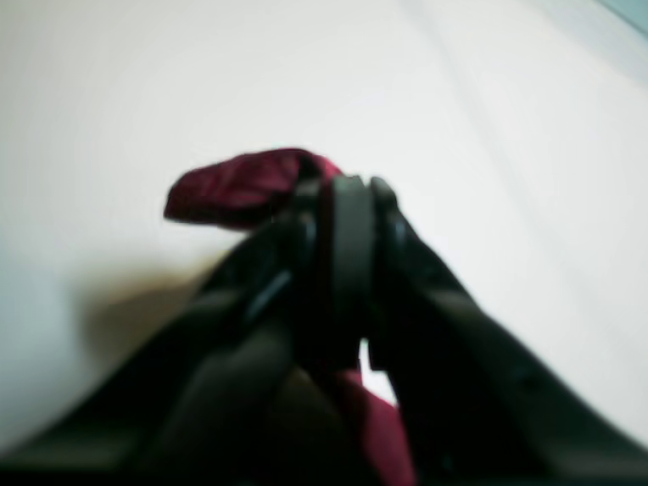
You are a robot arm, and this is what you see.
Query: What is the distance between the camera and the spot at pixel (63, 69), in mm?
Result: About 231mm.
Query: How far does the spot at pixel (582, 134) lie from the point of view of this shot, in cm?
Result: It's roughly 30.5cm from the lens.
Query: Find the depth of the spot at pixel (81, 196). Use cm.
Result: Depth: 20.7cm.
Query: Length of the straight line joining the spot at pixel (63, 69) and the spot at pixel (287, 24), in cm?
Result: It's about 12.7cm.
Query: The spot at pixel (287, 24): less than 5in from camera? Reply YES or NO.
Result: NO
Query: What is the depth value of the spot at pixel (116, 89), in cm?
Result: Its depth is about 23.4cm.
